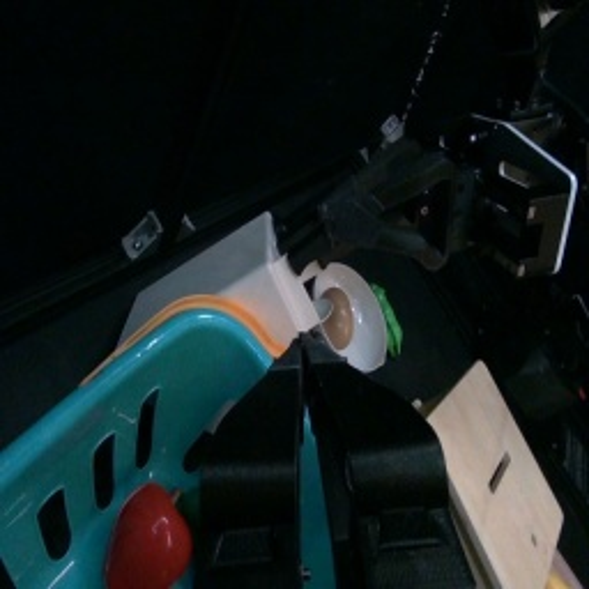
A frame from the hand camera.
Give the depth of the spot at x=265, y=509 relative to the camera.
The spot at x=265, y=509 sits about 2.7 in away.
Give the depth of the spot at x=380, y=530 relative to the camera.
The spot at x=380, y=530 sits about 2.8 in away.
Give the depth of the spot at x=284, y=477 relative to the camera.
The spot at x=284, y=477 sits about 2.8 in away.
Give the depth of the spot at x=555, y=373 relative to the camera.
The spot at x=555, y=373 sits about 22.7 in away.
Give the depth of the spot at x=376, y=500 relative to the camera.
The spot at x=376, y=500 sits about 2.8 in away.
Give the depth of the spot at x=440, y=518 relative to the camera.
The spot at x=440, y=518 sits about 2.8 in away.
